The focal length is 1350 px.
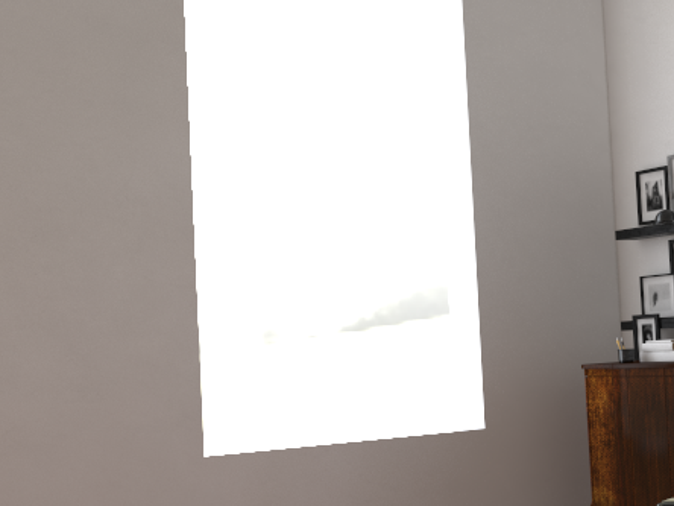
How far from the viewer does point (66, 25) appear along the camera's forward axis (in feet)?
21.2

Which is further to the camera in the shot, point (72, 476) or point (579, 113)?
point (579, 113)

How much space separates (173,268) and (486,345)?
1.84m

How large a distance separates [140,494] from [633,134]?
11.4 ft

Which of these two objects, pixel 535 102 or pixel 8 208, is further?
pixel 535 102

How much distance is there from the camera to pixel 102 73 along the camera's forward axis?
21.4 ft

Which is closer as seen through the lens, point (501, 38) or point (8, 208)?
point (8, 208)

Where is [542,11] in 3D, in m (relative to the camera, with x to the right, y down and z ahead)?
(1.20, -1.41, 7.78)

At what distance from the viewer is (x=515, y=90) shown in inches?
301

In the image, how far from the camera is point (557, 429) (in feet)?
24.9

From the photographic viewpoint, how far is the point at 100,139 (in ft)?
21.3

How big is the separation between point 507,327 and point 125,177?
230 centimetres

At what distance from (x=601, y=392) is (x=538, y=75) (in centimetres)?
192

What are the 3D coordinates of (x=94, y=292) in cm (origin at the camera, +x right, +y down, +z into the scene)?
(-111, 18, 642)

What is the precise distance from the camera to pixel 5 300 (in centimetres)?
623

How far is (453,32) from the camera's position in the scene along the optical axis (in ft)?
25.0

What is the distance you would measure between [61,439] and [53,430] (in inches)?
2.2

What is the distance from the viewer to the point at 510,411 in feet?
24.4

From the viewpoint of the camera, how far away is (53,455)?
6264 millimetres

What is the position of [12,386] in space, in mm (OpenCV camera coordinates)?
(-1435, 599, 6210)

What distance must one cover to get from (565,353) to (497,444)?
0.70 m
